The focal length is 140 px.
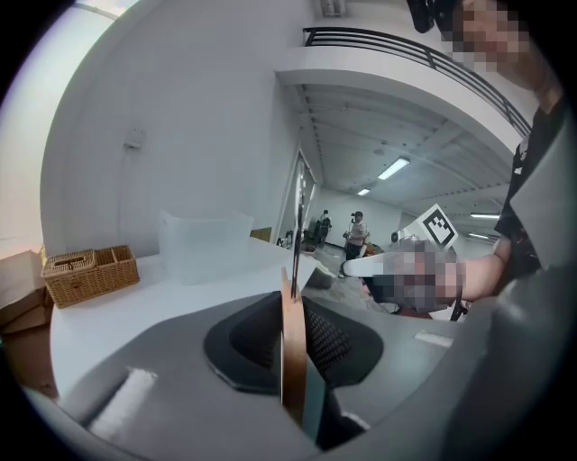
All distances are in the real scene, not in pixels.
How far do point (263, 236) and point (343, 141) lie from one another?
2602 millimetres

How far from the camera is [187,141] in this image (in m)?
0.58

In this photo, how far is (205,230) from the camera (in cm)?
41.7

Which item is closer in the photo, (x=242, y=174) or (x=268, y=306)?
(x=268, y=306)

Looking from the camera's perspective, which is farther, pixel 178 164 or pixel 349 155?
pixel 349 155

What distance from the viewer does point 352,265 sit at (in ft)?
0.65

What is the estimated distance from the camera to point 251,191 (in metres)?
1.34

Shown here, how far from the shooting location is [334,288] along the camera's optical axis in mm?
2801

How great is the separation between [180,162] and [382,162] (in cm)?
379.1

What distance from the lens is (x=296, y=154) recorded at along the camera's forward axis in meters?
2.25

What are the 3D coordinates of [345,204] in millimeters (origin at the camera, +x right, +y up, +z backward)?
(2306, 966, -5221)

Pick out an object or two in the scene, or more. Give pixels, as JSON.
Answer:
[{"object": "thin metal hook", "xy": [296, 237]}]

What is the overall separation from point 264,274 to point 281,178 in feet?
5.65

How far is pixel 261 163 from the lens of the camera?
138.1 centimetres

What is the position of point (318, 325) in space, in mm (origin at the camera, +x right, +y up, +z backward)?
(18, -58, -70)

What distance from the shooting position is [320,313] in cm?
7.3

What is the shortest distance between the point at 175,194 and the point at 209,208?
28.1cm

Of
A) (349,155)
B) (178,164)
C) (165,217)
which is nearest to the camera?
(165,217)
